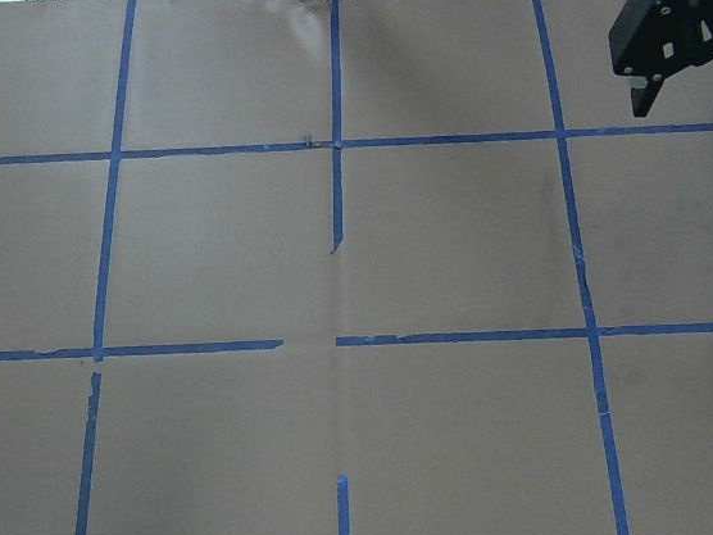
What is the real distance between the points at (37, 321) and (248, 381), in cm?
22.9
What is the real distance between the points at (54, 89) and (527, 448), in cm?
67.2
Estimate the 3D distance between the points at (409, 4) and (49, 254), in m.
0.508
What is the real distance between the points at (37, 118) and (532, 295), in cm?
59.1
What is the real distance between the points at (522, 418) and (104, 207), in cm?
49.2
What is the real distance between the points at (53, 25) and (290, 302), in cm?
48.7
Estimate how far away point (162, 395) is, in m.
0.872
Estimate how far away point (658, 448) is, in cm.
82.6
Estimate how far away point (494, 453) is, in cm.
82.9
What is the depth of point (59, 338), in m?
0.903
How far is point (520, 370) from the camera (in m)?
0.863
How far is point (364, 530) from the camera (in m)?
0.804
